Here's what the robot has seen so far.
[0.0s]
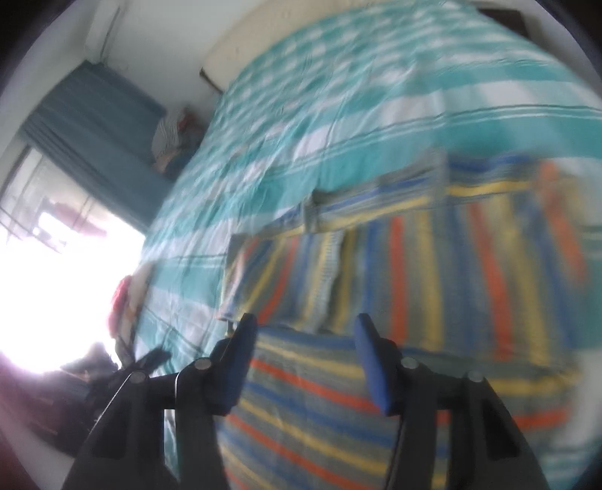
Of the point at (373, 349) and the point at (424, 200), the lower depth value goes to the point at (373, 349).
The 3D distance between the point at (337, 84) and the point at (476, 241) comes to 23 inches.
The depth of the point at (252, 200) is 16 inches.
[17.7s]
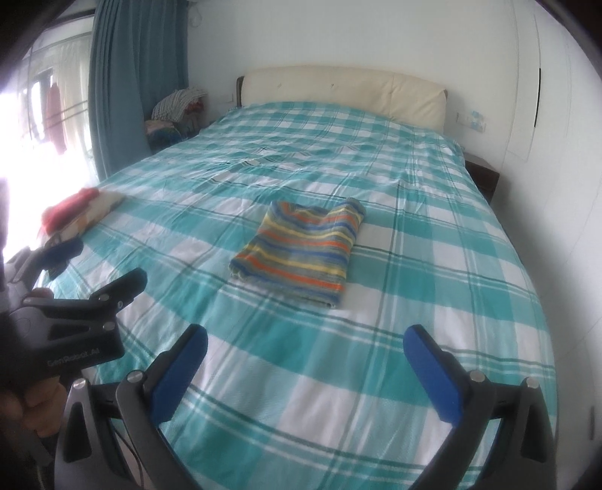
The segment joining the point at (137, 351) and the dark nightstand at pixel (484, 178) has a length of 74 inches.
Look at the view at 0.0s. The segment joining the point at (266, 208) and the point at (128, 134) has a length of 87 inches.
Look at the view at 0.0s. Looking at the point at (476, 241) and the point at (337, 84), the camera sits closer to the point at (476, 241).
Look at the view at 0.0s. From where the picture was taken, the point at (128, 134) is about 59 inches away.
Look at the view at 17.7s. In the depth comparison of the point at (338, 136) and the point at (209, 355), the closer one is the point at (209, 355).
